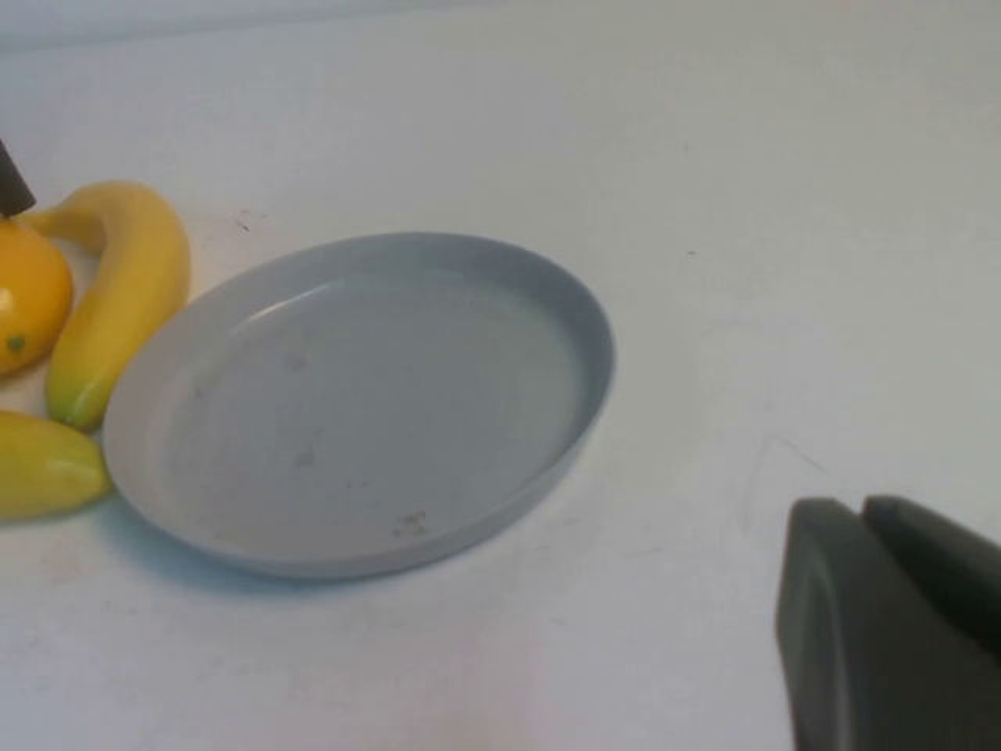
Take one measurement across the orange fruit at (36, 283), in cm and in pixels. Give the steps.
Actual size ≈ 5.4 cm
Edge pixels: (36, 232), (36, 359)
Size in pixels = 359 - 232 = 127 px
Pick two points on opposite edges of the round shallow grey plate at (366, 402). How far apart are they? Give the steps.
Actual size ≈ 18.8 cm
Edge pixels: (109, 470), (611, 344)
Size in pixels = √((611 - 109)² + (470 - 344)²) = 518 px
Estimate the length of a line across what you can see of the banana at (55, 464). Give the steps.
Actual size ≈ 3.1 cm
Edge pixels: (55, 423), (55, 510)
Size in pixels = 510 - 423 = 87 px
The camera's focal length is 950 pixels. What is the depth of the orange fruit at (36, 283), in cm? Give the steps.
Depth = focal length · actual size / size in pixels = 950 · 5.4 / 127 = 40.4 cm
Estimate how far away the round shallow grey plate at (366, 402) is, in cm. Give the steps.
Depth = focal length · actual size / size in pixels = 950 · 18.8 / 518 = 34.5 cm
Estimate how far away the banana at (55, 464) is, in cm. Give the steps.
Depth = focal length · actual size / size in pixels = 950 · 3.1 / 87 = 33.9 cm
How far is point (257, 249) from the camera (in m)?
0.469
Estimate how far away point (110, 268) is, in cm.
39.9
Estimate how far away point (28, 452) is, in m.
0.323
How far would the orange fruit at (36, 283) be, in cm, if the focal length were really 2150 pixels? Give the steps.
Depth = focal length · actual size / size in pixels = 2150 · 5.4 / 127 = 91.4 cm
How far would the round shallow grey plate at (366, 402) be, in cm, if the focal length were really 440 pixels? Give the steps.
Depth = focal length · actual size / size in pixels = 440 · 18.8 / 518 = 16.0 cm
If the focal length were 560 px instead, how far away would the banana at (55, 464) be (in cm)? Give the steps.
Depth = focal length · actual size / size in pixels = 560 · 3.1 / 87 = 20.0 cm
